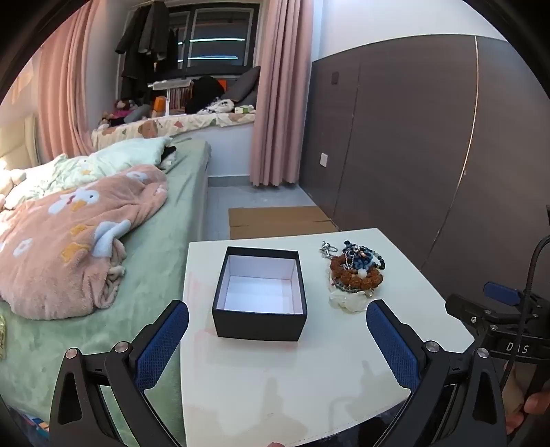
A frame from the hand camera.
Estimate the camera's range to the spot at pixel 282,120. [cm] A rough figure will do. The spot at pixel 282,120 sits about 143 cm away.
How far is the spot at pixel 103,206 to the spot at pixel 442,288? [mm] I'd say 1061 mm.
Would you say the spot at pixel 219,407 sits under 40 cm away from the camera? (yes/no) Yes.
